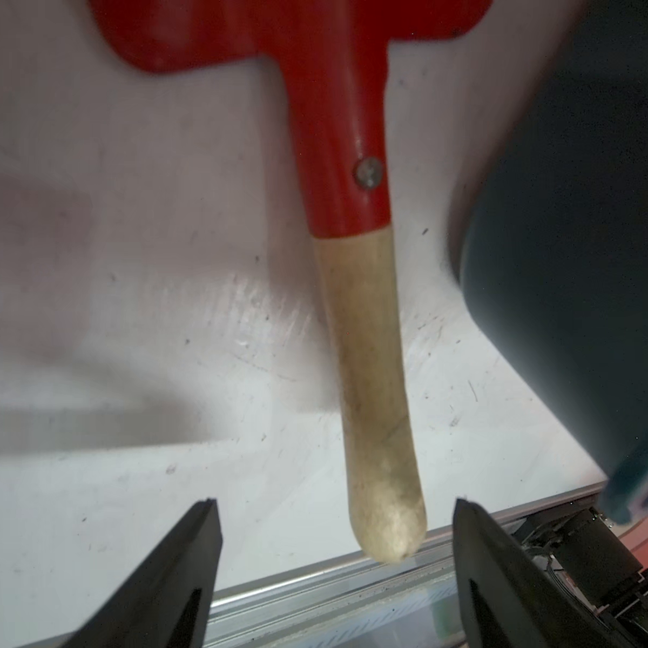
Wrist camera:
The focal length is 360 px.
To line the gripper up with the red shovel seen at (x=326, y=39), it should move zero centimetres to the left and ten centimetres up.
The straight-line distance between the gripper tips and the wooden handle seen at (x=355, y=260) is seven centimetres.
